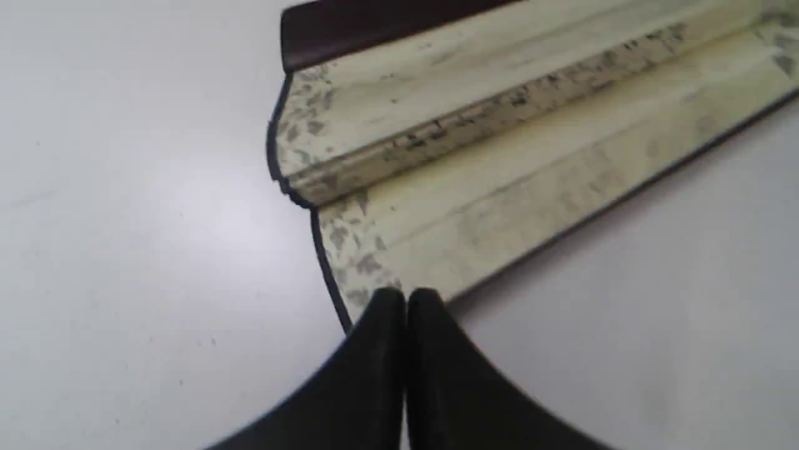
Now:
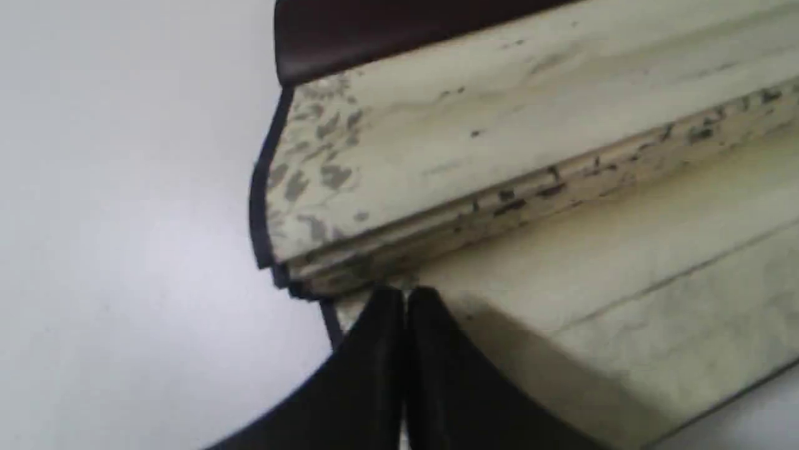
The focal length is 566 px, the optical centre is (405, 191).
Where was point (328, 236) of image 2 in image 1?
[311, 161]
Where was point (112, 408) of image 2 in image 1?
[191, 269]
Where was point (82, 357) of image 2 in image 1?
[170, 241]
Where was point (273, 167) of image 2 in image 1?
[281, 123]
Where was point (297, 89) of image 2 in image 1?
[295, 74]
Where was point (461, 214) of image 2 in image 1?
[386, 148]
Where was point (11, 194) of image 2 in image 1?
[113, 143]
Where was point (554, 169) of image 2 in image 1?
[437, 121]
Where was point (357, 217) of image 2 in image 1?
[327, 150]
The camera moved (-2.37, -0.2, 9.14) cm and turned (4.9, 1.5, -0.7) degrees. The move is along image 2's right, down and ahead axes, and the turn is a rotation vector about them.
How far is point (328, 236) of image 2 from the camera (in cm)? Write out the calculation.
Match in image 1: (311, 161)
Lens distortion: small
Without the rotation = (311, 161) rotated by (-4.9, -1.5, 0.7) degrees = (296, 208)
Parallax in x = 296 - 328 = -32 px
Pixels from centre = 296 - 405 = -109 px
Depth = (focal length * move right - pixels from centre * move ahead) / parallax = (566 * (-2.37) - (-109) * 9.14) / (-32) = (-1341.42 - (-996.26)) / (-32) = -345.16 / (-32) = 10.8 cm
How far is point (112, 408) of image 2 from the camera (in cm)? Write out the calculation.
Match in image 1: (191, 269)
Lens distortion: small
Without the rotation = (191, 269) rotated by (-4.9, -1.5, 0.7) degrees = (169, 317)
Parallax in y = 317 - 408 = -91 px
Pixels from centre = 317 - 191 = 126 px
Depth = (focal length * move down - pixels from centre * move ahead) / parallax = (566 * (-0.2) - 126 * 9.14) / (-91) = (-113.2 - 1151.64) / (-91) = -1264.84 / (-91) = 13.9 cm
